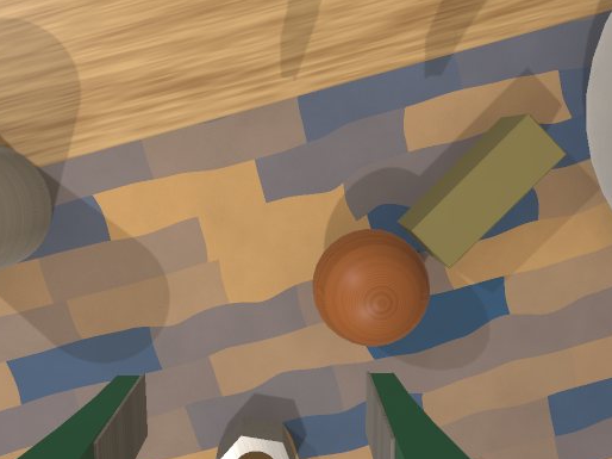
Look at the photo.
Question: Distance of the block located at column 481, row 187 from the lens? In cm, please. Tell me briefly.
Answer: About 25.0 cm.

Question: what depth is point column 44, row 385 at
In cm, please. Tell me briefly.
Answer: Looks like 28.8 cm.

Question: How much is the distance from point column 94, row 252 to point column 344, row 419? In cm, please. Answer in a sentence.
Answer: That's roughly 16.6 cm.

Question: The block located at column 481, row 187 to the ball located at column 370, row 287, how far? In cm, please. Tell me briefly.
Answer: approx 7.3 cm

